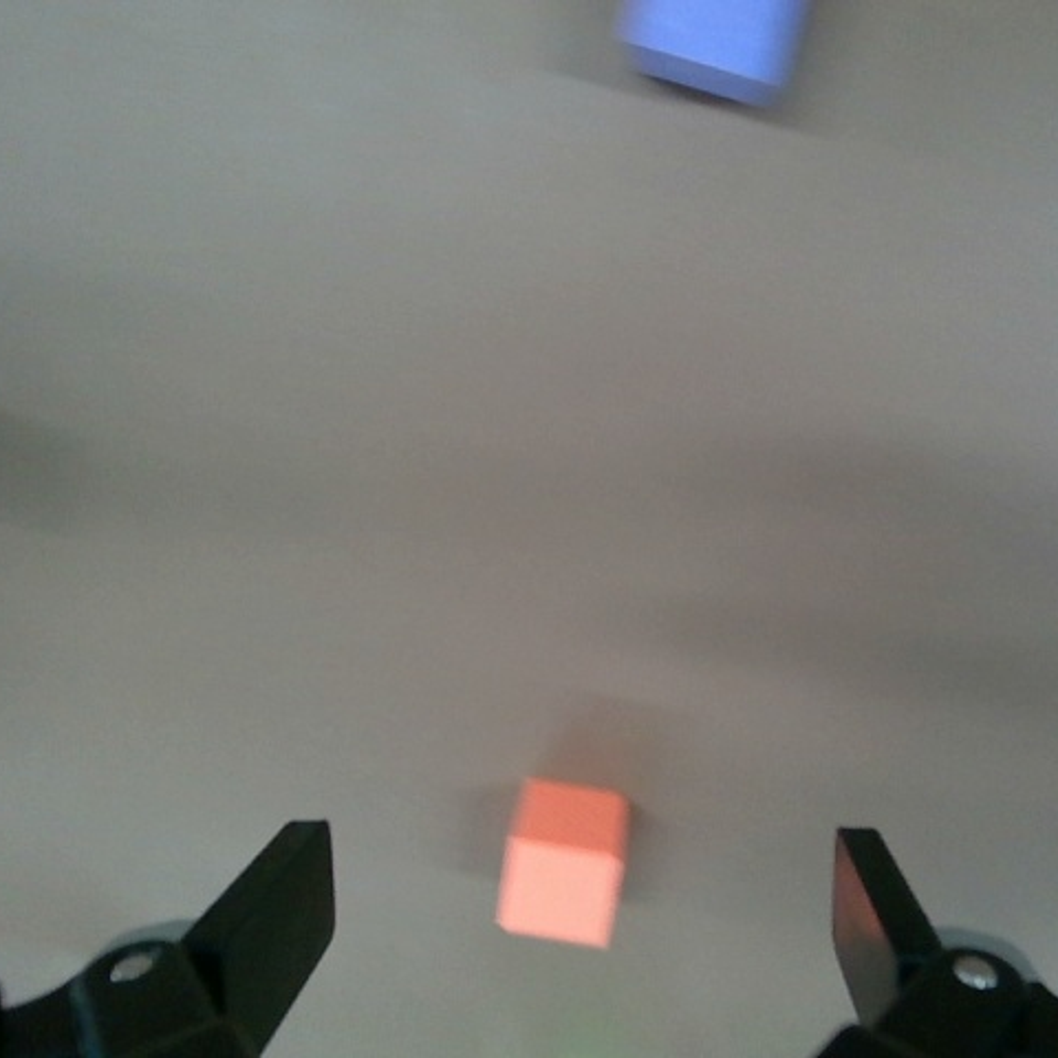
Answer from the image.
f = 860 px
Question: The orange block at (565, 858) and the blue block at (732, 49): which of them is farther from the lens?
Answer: That's the orange block.

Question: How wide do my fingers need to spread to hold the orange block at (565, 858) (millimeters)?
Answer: The orange block at (565, 858): about 64 millimeters.

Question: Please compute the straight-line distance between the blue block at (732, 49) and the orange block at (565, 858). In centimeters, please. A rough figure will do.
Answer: ~41 centimeters

